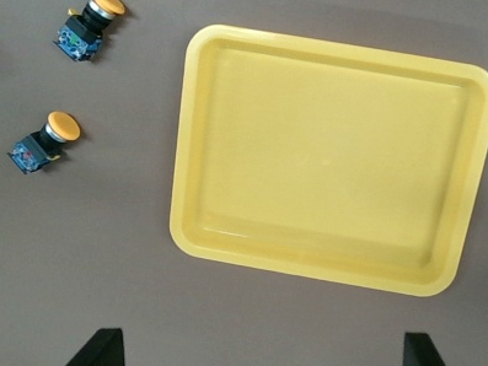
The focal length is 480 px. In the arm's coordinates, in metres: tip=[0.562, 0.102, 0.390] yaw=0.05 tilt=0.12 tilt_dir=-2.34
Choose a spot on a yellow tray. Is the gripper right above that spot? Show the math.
Yellow tray: at (334, 161)
Spot straight below the gripper: (317, 154)
Gap right in the image ≈ 0.021 m
Gap up in the image ≈ -0.009 m
Image right, in the arm's axes = (cos(yaw), sin(yaw)) = (cos(0.05), sin(0.05)) = (0.999, 0.050)
Image up, in the arm's axes = (-sin(yaw), cos(yaw)) = (-0.050, 0.999)
Move = gap right × image right + gap up × image up = 0.021 × (0.999, 0.050) + (-0.009) × (-0.050, 0.999) = (0.021, -0.008) m
New position = tip + move = (0.562, 0.102) + (0.021, -0.008) = (0.583, 0.094) m
Length of the move = √(0.021² + (-0.008)²) = 0.022 m
Lined up (within 0.02 m)? 0.022 ≥ 0.02, so no
